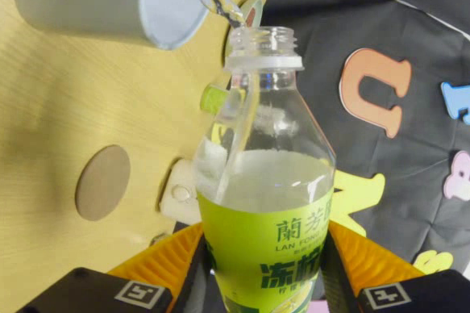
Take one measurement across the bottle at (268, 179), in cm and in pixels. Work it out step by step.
True size ≈ 5.4 cm
Edge pixels: (196, 179), (332, 179)
Size in the image = 332 - 196 = 136 px
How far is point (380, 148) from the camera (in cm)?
82.4
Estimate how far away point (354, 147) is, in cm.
80.6
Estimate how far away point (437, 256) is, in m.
0.814
